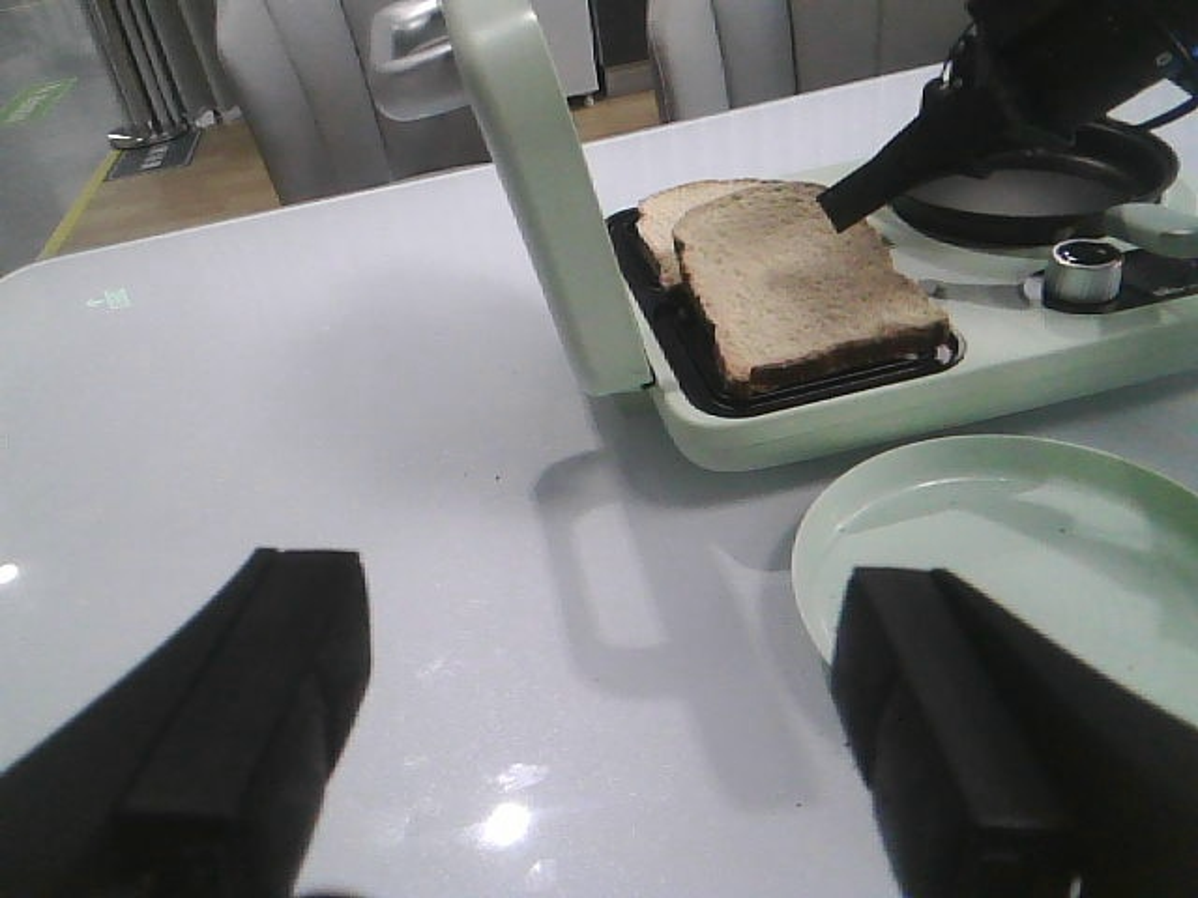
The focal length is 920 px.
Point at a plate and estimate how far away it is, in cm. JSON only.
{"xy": [1067, 532], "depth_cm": 40.7}
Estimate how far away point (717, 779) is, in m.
0.341
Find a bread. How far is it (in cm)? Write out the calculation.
Pixel: (800, 300)
Opposite edges: (698, 305), (888, 255)
Span in the image = sqrt((888 - 698)^2 + (305 - 255)^2) = 196 px
Actual span: about 10.0 cm
Distance from the camera = focal length * actual span / span in the image = 920 * 10.0 / 196 = 46.9 cm
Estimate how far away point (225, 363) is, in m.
0.643
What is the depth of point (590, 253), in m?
0.348
